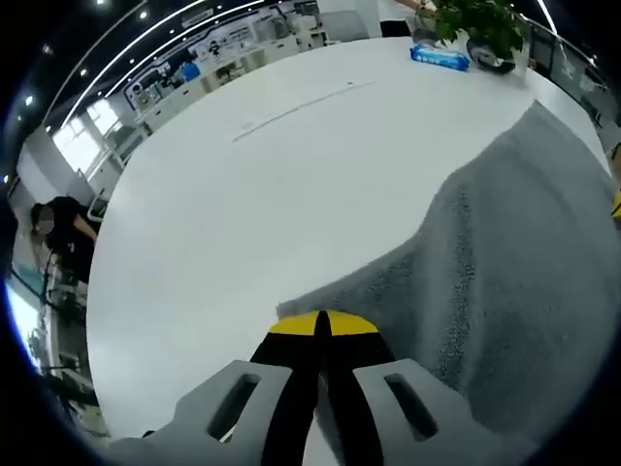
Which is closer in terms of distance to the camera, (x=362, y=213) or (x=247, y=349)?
(x=247, y=349)

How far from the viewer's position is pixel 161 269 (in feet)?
0.599

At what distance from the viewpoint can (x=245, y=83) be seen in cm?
53.0

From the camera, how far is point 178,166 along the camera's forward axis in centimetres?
30.6

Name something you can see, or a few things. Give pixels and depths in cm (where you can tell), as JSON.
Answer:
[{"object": "grey towel", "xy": [505, 272]}, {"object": "white table", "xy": [252, 195], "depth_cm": 20.3}, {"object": "potted plant", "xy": [480, 25]}, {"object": "blue packet", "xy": [440, 57]}]

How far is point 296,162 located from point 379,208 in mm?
106

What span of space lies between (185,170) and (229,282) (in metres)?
0.241

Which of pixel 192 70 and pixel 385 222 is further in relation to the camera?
pixel 192 70

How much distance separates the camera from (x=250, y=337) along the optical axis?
128 mm

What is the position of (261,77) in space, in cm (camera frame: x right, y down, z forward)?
(-18.2, -47.8, 51.5)

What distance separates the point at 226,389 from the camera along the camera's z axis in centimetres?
4.5

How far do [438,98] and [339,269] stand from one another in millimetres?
316

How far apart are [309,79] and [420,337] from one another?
1.640 feet

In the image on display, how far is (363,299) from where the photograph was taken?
11.4 cm

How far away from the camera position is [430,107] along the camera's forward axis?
232 mm

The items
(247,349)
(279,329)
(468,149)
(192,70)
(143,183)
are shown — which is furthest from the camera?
(192,70)

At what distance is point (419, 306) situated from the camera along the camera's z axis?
0.100 m

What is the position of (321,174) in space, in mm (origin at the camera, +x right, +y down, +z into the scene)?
(3, -51, 196)
